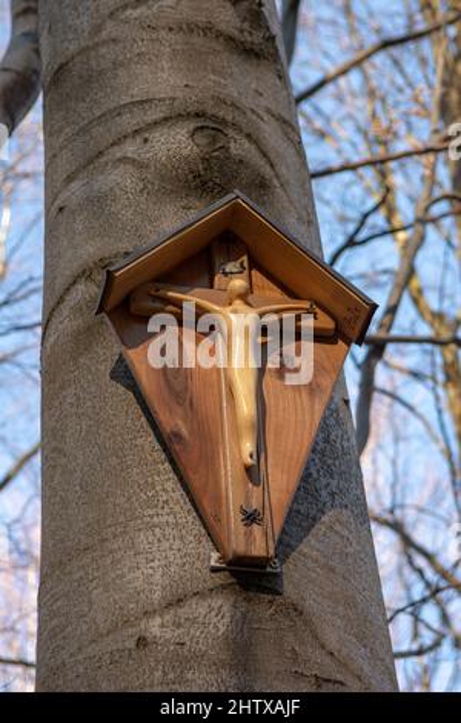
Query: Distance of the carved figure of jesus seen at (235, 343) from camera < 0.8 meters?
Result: nope
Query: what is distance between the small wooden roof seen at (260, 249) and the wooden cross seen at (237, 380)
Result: The vector from the small wooden roof seen at (260, 249) to the wooden cross seen at (237, 380) has a length of 0.22 meters.
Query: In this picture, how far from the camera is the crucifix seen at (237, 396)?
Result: From the viewpoint of this photo, the crucifix seen at (237, 396) is 1.78 meters away.
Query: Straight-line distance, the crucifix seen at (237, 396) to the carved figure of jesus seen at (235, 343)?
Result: The straight-line distance between the crucifix seen at (237, 396) and the carved figure of jesus seen at (235, 343) is 0.08 meters.
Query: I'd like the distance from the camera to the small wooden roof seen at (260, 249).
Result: Seen from the camera, the small wooden roof seen at (260, 249) lies at a depth of 1.95 meters.
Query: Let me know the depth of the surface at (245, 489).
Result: The distance between the lens and the surface at (245, 489) is 1.74 meters.
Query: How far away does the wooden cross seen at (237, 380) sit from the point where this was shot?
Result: Seen from the camera, the wooden cross seen at (237, 380) lies at a depth of 1.80 meters.
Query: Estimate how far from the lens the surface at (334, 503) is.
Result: The depth of the surface at (334, 503) is 1.79 meters.
